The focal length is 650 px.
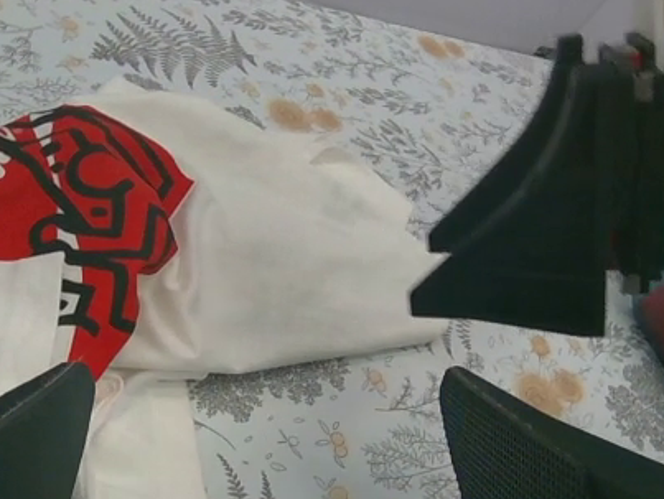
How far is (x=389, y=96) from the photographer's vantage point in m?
0.68

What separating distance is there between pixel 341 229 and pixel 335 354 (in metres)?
0.12

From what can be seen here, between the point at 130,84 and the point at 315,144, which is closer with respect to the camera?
the point at 130,84

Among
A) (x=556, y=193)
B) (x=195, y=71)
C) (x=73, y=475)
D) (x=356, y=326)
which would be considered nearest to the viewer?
(x=73, y=475)

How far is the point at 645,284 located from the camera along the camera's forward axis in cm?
26.3

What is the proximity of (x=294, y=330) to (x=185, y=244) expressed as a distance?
0.09 metres

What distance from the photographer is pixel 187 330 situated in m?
0.38

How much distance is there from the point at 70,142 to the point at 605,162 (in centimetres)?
28.3

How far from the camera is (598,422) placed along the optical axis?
535 mm

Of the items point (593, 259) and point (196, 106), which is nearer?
point (593, 259)

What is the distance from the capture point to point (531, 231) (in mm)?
256

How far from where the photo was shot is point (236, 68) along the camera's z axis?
0.58m

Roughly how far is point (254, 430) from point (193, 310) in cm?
8.2

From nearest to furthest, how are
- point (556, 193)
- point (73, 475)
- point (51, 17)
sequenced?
point (73, 475) < point (556, 193) < point (51, 17)

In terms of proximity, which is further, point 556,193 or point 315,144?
point 315,144

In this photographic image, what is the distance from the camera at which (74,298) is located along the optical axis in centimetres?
31.0

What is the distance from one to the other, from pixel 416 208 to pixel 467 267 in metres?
0.32

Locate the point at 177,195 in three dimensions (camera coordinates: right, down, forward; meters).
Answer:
(-0.103, -0.036, 0.425)

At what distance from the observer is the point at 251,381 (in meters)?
0.39

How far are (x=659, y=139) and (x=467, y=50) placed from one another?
2.068 feet

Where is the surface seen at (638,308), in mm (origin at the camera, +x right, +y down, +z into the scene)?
(299, 59, 659)

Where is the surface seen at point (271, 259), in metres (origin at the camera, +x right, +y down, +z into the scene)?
(-0.044, 0.007, 0.461)

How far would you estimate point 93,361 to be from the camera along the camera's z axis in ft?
0.98
